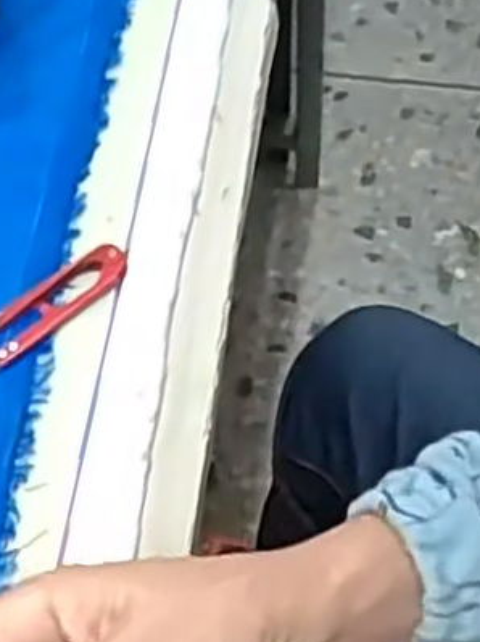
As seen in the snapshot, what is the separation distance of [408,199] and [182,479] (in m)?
1.115

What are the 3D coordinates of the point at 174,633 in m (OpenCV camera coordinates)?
(-0.018, 0.085, 0.292)

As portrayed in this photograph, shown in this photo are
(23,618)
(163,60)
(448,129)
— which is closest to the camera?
(23,618)

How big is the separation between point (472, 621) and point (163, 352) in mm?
173

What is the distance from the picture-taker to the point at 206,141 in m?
0.501

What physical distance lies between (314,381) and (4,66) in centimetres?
28.3

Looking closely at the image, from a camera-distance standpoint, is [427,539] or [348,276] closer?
[427,539]

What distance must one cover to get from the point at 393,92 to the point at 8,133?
1.153 metres

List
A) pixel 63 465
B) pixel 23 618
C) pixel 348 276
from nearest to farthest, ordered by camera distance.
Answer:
pixel 23 618 → pixel 63 465 → pixel 348 276

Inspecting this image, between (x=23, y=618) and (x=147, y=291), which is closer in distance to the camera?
(x=23, y=618)

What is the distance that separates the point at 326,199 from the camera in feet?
4.869

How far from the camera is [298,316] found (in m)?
1.373

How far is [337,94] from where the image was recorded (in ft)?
5.242

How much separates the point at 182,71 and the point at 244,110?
0.037 metres

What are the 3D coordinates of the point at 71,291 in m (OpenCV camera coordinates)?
(-0.071, -0.012, 0.464)

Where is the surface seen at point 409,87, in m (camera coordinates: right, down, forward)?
(0.250, -0.341, 1.601)

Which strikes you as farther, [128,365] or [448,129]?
[448,129]

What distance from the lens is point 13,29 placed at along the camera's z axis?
1.840ft

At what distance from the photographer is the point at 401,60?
5.367 ft

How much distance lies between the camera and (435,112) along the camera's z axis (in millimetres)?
1576

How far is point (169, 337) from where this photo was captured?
0.442 metres

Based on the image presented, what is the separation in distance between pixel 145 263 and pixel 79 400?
2.65 inches

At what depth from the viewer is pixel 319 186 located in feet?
4.899
